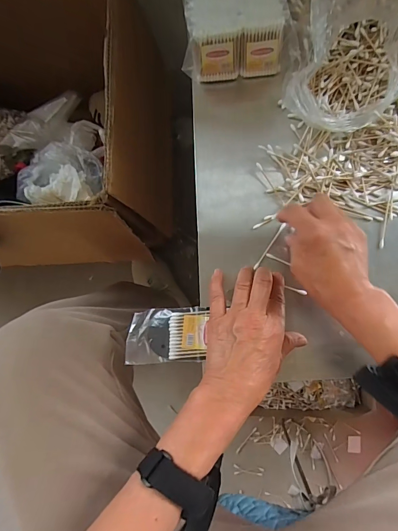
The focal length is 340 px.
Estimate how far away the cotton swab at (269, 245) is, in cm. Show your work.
Edge pixels: (285, 223), (253, 270)
Physical span ≈ 7.2 cm
Span in the image = √((285 − 253)² + (270 − 223)²) = 57 px
Distance = focal length × physical span / span in the image = 340 × 7.2 / 57 = 42.9 cm
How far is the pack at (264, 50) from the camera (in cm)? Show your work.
Edge pixels: (261, 27), (261, 76)
Physical span ≈ 6.3 cm
Span in the image = 76 − 27 = 49 px
Distance = focal length × physical span / span in the image = 340 × 6.3 / 49 = 43.7 cm
